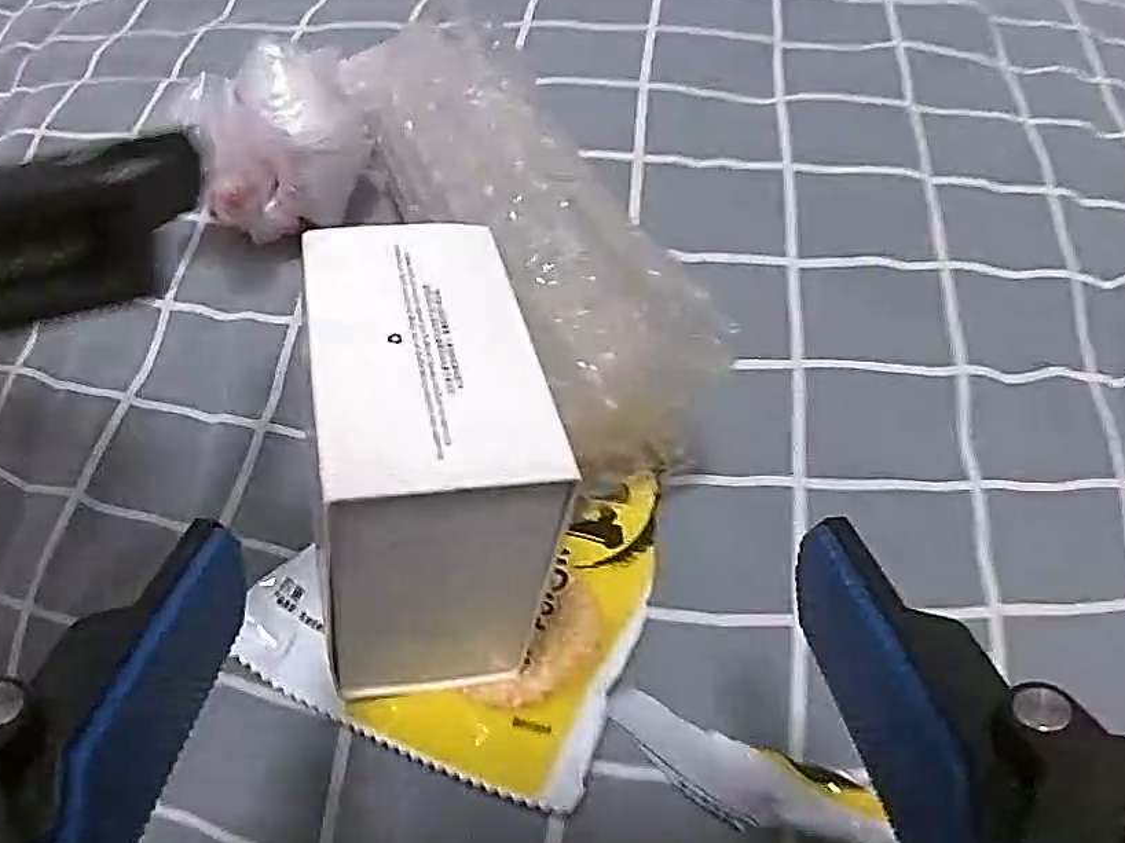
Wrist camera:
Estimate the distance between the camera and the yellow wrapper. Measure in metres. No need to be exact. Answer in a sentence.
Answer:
From the lens, the yellow wrapper is about 0.17 m away.
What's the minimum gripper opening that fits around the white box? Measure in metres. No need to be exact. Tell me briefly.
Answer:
The white box is approximately 0.04 m in width.
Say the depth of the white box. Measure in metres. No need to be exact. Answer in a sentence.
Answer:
Seen from the camera, the white box lies at a depth of 0.13 m.
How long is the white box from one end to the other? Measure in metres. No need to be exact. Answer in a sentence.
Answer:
From one end to the other, the white box is roughly 0.10 m.
